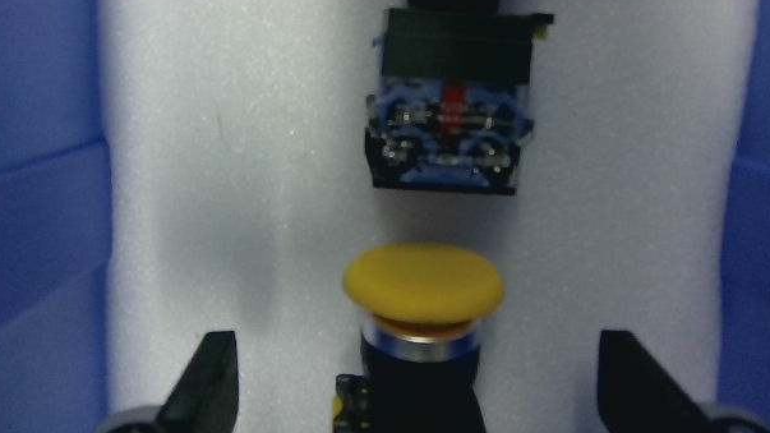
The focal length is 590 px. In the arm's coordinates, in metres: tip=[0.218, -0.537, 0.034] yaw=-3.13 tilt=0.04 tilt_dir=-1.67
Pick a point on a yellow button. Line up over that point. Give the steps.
Yellow button: pixel (406, 281)
Going straight down, the gripper lands at: (423, 342)
Gap right in the image: about -0.005 m
Gap up in the image: about 0.023 m
Image right, in the arm's axes = (cos(yaw), sin(yaw)) = (cos(-3.13), sin(-3.13)) = (-1.000, -0.012)
Image up, in the arm's axes = (-sin(yaw), cos(yaw)) = (0.012, -1.000)
Move = gap right * image right + gap up * image up = -0.005 * (-1.000, -0.012) + 0.023 * (0.012, -1.000) = (0.005, -0.023) m
Goal = tip + move = (0.218, -0.537) + (0.005, -0.023) = (0.223, -0.560) m
Distance to move = sqrt(0.005^2 + (-0.023)^2) = 0.024 m
Lined up before the move (within 0.02 m)? 0.024 >= 0.02, so no
